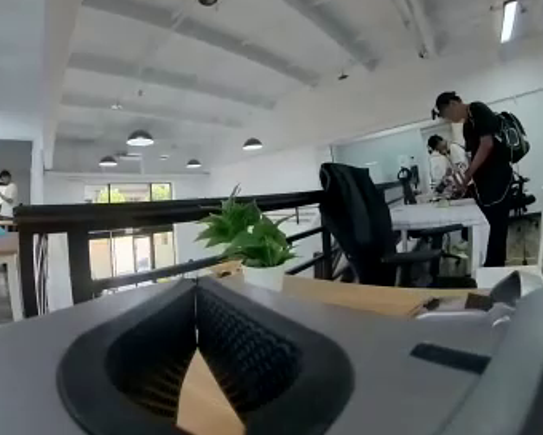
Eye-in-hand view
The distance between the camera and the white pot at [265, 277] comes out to 0.58 meters.
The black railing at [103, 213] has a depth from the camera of 0.58 meters.
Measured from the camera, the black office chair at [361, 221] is 1.31 meters away.
